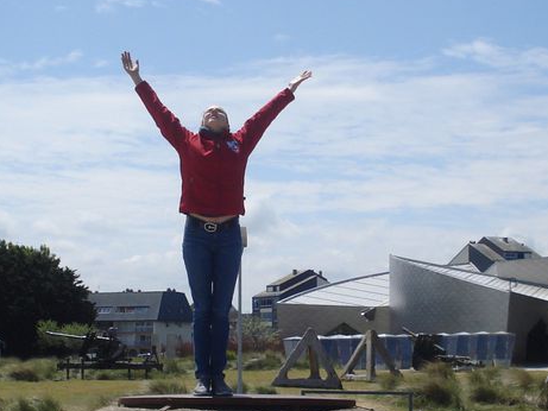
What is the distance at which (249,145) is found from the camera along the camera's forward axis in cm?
793

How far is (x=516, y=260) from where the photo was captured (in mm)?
75742

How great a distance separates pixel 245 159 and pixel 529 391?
22.5 meters

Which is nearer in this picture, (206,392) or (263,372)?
(206,392)

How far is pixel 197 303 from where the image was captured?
8110 millimetres

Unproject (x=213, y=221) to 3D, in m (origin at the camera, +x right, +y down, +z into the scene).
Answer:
(-0.40, 0.11, 7.87)

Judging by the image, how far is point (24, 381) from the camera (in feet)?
134

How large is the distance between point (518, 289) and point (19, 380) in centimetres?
3364

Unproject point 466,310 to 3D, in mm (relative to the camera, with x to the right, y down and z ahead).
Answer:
(10718, 5867, 66914)

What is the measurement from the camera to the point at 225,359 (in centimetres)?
771

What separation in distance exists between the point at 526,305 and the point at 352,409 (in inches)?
2332

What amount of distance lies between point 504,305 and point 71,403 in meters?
42.5

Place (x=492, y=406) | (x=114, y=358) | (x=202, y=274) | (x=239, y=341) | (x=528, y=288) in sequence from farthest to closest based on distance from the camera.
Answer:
(x=528, y=288), (x=114, y=358), (x=492, y=406), (x=239, y=341), (x=202, y=274)

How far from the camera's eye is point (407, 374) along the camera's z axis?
38.4 m

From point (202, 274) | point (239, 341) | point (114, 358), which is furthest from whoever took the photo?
point (114, 358)

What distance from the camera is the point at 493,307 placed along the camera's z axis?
6495 cm

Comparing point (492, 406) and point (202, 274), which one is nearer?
point (202, 274)

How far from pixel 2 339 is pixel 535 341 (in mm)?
34525

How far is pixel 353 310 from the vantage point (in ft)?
253

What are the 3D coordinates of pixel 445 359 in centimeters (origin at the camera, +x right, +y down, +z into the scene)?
(691, 622, 4841)

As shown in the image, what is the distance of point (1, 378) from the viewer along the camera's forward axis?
43.3 m

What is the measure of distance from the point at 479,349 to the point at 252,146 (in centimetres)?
5325
